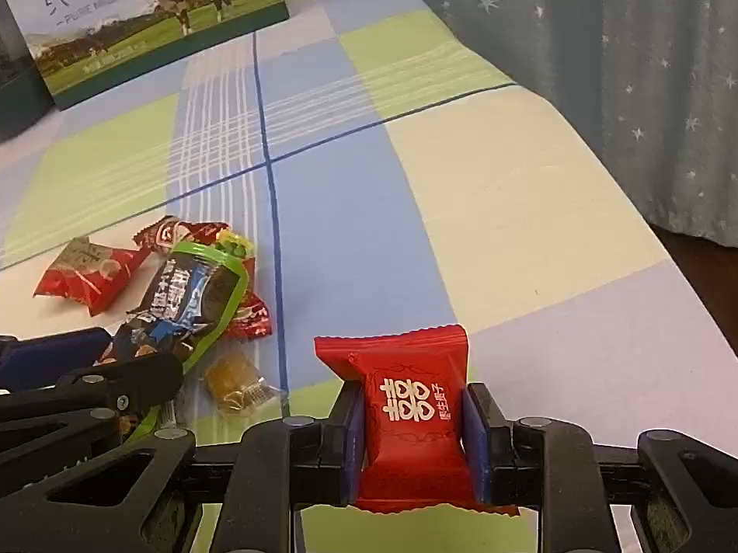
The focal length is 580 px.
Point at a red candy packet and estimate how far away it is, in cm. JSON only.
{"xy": [413, 377], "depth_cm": 13.9}
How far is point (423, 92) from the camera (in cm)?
37.9
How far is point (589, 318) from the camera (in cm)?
22.9
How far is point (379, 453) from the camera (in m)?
0.130
